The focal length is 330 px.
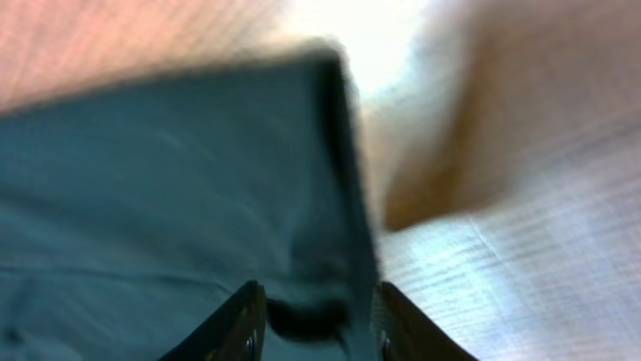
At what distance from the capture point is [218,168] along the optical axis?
12.4 cm

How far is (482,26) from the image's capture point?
0.259 ft

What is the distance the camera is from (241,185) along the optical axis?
123mm

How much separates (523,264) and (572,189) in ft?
0.089

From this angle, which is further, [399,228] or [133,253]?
[133,253]

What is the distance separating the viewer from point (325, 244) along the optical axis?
0.397 ft

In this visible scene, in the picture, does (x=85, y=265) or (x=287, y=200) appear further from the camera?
(x=85, y=265)

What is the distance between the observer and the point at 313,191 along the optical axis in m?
0.114

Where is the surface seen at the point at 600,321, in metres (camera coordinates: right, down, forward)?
(0.086, 0.043, 0.097)

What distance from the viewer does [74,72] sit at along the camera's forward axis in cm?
13.0

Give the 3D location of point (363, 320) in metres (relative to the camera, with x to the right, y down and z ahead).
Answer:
(0.018, 0.056, 0.130)

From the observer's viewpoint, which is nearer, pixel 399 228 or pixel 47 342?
pixel 399 228

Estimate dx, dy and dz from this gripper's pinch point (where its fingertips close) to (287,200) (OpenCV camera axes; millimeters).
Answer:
(-11, -27, 24)

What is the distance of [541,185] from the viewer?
0.088m

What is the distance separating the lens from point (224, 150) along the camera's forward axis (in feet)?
0.392

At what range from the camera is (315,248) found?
12.3 cm

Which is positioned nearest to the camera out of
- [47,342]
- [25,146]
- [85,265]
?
[25,146]

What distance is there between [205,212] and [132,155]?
3.9cm

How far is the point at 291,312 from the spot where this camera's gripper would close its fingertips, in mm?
54

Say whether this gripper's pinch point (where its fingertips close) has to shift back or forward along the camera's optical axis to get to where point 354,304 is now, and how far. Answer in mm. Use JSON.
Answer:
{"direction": "forward", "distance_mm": 33}

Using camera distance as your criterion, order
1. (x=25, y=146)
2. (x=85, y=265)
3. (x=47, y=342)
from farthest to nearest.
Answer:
(x=47, y=342) > (x=85, y=265) > (x=25, y=146)

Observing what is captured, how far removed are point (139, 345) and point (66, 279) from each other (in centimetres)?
6.1

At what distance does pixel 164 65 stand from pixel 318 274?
0.096 meters

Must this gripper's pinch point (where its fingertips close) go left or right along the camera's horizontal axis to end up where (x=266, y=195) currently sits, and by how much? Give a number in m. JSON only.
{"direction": "left", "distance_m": 0.019}

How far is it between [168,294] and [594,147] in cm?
18.4

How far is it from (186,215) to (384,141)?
0.299 feet

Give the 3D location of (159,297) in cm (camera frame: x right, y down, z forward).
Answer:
(-8.4, 6.3, 17.2)
